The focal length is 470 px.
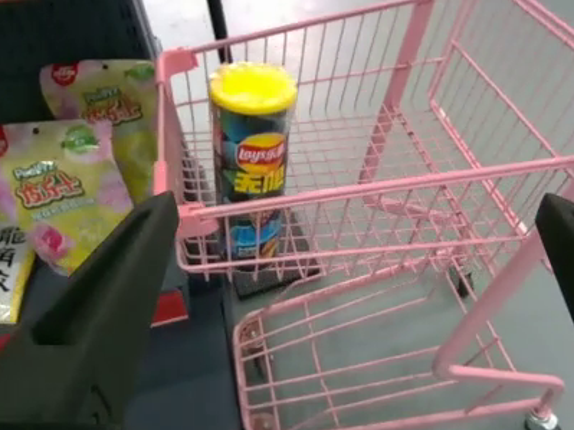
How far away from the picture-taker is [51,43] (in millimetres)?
672

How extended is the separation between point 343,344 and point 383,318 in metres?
0.112

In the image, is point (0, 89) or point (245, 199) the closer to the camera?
point (245, 199)

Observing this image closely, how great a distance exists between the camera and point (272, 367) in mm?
1029

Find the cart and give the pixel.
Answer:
[551,167]

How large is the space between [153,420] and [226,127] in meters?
0.724

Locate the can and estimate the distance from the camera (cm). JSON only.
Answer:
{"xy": [252, 160], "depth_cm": 40.5}

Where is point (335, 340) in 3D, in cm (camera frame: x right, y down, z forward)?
(10.9, 28.2, 107.5)

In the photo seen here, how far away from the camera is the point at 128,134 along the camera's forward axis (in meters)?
0.692

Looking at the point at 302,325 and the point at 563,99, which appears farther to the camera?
the point at 563,99

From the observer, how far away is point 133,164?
0.720 meters

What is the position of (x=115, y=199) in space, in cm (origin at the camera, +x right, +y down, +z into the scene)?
(-20.9, -1.9, 60.1)

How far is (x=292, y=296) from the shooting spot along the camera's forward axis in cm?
118.1

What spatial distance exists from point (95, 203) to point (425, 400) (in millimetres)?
747

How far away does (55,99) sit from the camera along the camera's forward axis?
0.677 metres

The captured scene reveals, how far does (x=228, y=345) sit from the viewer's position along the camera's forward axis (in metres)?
0.995

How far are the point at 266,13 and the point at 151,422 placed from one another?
187.5 centimetres

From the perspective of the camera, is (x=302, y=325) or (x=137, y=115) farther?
(x=302, y=325)

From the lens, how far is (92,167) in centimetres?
56.9
